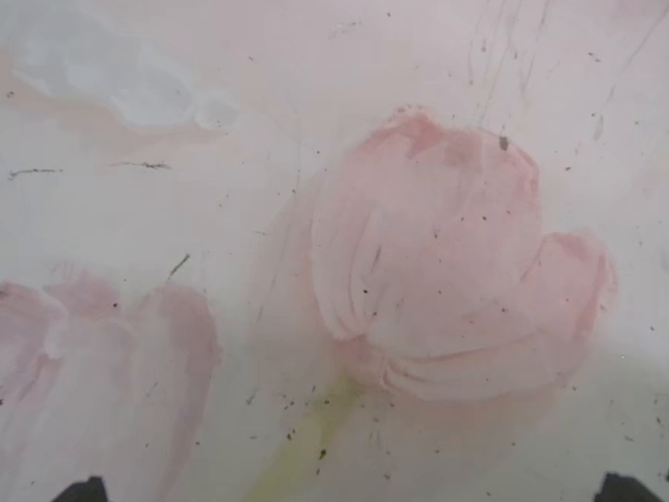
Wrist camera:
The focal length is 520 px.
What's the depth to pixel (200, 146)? Close to 19.7cm.
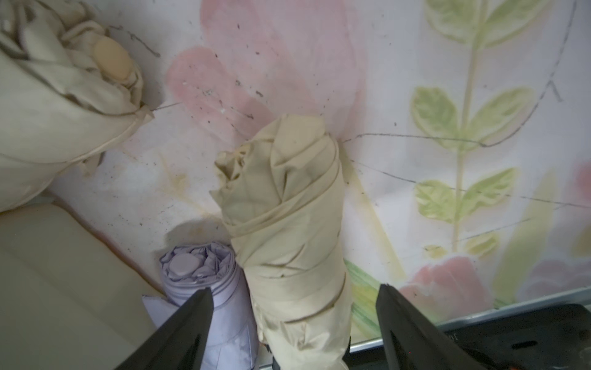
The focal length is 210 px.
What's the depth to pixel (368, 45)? Close to 10.3cm.
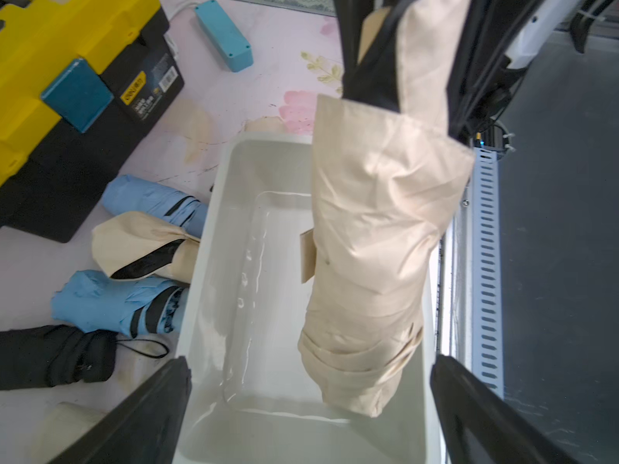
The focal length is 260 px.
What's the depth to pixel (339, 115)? Close to 8.9cm.
